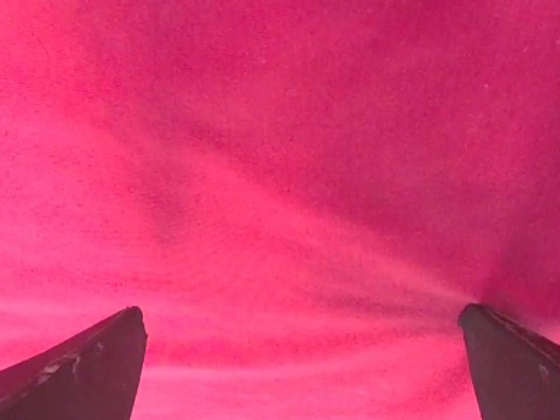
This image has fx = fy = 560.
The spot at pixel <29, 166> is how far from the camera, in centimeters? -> about 15.4 cm
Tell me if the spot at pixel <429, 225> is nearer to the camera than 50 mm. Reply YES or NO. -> NO
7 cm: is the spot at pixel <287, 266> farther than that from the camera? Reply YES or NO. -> YES
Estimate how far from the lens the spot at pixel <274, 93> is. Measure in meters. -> about 0.122 m
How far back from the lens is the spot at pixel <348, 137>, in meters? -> about 0.123 m
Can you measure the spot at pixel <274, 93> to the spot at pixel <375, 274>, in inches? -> about 2.1 in
